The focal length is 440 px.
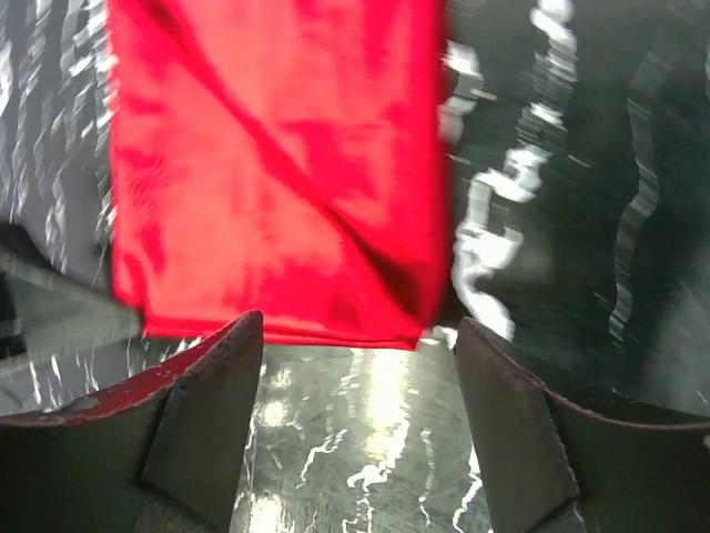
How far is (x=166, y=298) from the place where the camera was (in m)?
0.264

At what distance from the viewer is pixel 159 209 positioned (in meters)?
0.269

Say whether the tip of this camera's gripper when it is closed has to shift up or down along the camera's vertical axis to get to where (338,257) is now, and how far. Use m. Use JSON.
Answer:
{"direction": "up", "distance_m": 0.026}

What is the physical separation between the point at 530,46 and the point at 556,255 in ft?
0.293

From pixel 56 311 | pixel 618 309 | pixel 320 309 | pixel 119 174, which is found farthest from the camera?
pixel 119 174

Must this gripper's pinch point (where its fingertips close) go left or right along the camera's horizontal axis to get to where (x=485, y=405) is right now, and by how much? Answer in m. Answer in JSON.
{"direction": "right", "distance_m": 0.035}

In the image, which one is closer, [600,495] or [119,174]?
[600,495]

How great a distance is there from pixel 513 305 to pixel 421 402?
0.210 ft

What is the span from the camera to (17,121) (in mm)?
363

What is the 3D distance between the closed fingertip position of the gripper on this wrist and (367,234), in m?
0.073

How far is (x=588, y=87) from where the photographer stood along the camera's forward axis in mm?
173

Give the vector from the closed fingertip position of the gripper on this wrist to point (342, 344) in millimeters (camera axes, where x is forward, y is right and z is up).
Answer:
(72, -7, -18)

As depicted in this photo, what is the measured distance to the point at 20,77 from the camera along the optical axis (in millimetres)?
359

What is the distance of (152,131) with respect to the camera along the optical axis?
0.272m

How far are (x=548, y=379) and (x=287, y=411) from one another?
0.182 metres

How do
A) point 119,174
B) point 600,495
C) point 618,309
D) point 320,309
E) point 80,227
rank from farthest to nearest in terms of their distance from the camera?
point 80,227
point 119,174
point 320,309
point 618,309
point 600,495

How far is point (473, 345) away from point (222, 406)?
0.072 metres

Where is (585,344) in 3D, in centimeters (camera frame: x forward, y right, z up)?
(17.6, 9.2, -3.0)

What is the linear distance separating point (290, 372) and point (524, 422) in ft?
0.567

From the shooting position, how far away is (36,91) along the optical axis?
1.146 ft

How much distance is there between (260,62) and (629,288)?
214 mm

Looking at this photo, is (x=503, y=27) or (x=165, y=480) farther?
(x=503, y=27)

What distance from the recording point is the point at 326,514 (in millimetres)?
235

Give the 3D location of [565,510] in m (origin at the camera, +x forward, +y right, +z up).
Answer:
(0.071, 0.034, -0.040)

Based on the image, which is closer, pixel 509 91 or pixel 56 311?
pixel 509 91

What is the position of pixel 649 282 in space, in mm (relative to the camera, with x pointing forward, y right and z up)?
(166, 112, -4)

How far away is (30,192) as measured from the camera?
0.357m
